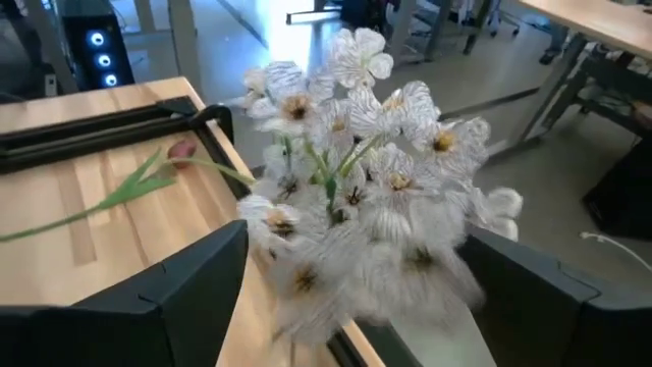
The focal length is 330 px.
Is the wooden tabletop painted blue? No, the tabletop is a light natural wood color.
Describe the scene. A bunch of white flowers with yellowish and dark centers is held up between the dark jaws of a gripper. Beside it is a light wooden tabletop with a black frame-like object and a single flower on a green stem. Behind are a grey floor, other desks and a dark computer case with glowing lights.
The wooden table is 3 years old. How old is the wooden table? The wooden table is 3 years old.
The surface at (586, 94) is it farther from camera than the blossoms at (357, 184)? Yes
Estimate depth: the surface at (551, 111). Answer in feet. Around 7.4 ft
